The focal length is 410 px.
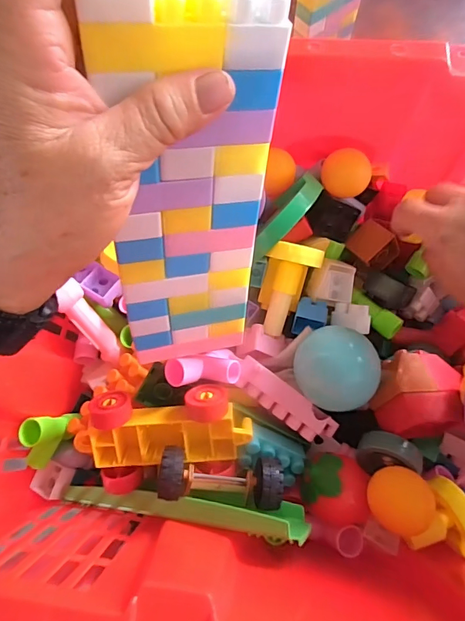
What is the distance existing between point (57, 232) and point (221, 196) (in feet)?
0.261

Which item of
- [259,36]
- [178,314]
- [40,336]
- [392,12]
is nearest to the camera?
[259,36]

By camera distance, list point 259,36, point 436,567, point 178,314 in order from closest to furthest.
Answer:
point 259,36
point 178,314
point 436,567

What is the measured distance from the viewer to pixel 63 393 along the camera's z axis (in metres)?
0.325

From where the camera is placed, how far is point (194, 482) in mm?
272

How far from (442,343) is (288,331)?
0.399 ft

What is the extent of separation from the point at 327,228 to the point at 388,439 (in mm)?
163

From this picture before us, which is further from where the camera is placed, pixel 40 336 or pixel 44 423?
pixel 40 336

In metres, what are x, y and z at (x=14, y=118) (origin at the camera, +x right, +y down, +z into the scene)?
(-0.065, -0.057, 0.116)

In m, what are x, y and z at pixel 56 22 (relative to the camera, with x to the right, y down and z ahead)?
(-0.051, -0.084, 0.112)

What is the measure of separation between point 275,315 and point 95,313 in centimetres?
13.9

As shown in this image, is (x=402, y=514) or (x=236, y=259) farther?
(x=402, y=514)

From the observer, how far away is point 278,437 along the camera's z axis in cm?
30.0

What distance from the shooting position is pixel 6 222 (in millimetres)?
131

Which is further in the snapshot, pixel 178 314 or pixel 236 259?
pixel 178 314

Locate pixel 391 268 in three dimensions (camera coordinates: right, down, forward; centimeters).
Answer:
(14.3, -3.9, 37.3)

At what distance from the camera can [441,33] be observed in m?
0.461

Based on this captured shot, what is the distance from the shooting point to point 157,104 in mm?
131

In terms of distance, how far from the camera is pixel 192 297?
0.236m

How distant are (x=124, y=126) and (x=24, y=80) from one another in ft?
0.100

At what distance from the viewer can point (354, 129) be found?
322mm

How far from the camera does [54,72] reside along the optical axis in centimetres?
11.6
